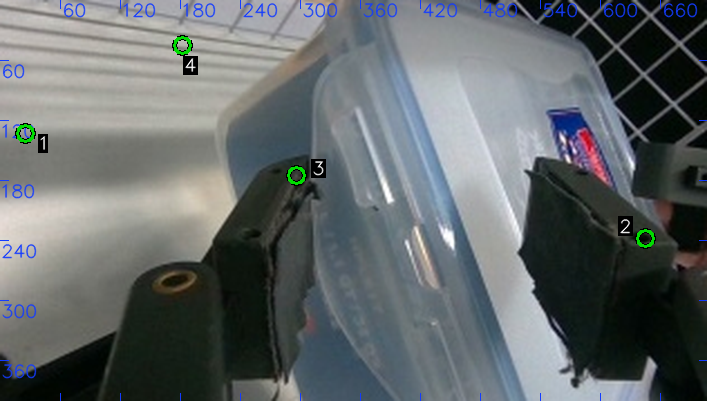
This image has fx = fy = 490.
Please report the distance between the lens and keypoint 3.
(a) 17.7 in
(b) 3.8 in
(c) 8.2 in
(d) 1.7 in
(b)
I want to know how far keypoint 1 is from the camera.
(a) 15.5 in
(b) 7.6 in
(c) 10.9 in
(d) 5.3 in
(d)
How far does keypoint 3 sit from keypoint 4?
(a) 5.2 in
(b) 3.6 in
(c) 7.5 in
(a)
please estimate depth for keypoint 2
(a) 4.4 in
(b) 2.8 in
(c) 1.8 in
(b)
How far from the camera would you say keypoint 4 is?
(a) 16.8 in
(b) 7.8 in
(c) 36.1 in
(b)
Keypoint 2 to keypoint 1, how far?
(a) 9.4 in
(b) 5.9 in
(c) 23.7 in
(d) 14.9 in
(b)
